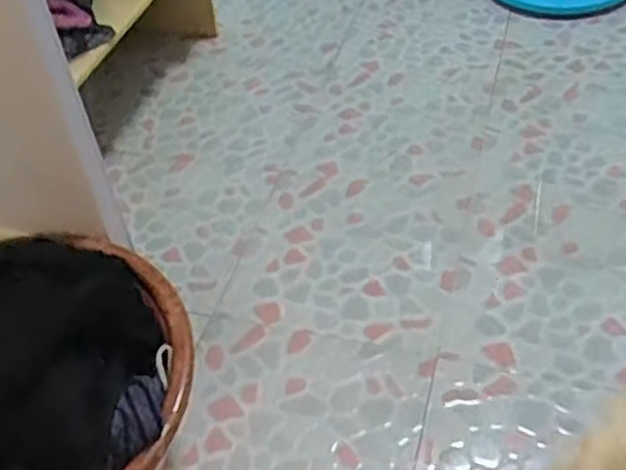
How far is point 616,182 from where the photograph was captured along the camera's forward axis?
3.707 ft

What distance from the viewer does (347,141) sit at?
48.22 inches

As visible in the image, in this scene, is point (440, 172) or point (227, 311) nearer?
point (227, 311)

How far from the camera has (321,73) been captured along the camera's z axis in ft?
4.492

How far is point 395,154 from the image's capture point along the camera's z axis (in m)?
1.193

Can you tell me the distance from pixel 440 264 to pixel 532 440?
265 mm

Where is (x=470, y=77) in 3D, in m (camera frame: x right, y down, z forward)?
(0.275, -0.277, 1.345)

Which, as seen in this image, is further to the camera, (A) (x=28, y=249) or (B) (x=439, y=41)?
(B) (x=439, y=41)

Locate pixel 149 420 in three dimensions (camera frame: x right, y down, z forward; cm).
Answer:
(-14.6, 16.6, 68.7)

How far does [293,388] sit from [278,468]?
100mm

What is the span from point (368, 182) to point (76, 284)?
50.5cm

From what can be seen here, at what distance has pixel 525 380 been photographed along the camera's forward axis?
903mm

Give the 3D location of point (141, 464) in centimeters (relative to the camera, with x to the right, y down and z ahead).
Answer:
(-15.2, 20.2, 67.8)

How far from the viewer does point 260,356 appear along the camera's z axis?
37.28 inches

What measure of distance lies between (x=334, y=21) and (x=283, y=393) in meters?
0.844

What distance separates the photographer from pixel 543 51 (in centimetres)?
136.7

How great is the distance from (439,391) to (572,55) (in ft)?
2.454

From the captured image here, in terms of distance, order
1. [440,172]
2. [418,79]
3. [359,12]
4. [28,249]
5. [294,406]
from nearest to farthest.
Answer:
[28,249] < [294,406] < [440,172] < [418,79] < [359,12]

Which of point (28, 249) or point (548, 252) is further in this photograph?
point (548, 252)

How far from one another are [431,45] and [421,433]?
0.781 m

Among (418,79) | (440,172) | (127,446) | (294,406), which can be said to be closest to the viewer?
(127,446)

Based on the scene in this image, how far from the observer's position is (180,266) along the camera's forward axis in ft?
3.492

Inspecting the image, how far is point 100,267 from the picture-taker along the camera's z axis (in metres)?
0.816
